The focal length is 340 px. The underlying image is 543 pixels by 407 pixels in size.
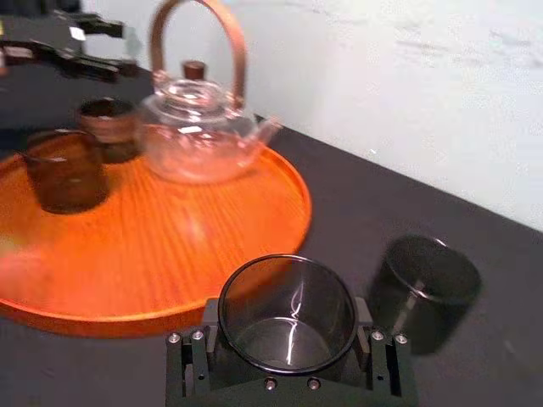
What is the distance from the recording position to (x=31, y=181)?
0.301 m

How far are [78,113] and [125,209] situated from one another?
0.147 m

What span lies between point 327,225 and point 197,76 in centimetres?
21.5

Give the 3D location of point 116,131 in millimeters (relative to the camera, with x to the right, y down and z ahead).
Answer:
(-182, -89, 385)

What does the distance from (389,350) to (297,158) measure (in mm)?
358

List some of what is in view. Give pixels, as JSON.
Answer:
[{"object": "glass", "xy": [288, 316]}]

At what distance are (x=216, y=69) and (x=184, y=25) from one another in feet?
0.368

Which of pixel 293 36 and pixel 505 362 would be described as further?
pixel 293 36

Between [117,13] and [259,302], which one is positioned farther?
[117,13]

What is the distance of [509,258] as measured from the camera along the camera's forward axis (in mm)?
340

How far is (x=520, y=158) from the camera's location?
0.391m

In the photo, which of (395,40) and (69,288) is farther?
(395,40)

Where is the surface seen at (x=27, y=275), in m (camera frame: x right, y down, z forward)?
(-0.190, 0.052, 0.255)

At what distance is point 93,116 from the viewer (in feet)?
1.345

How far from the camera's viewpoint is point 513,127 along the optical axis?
1.257 feet

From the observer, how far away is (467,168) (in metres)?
0.431

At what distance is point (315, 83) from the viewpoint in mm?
521

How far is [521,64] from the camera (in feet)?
1.172
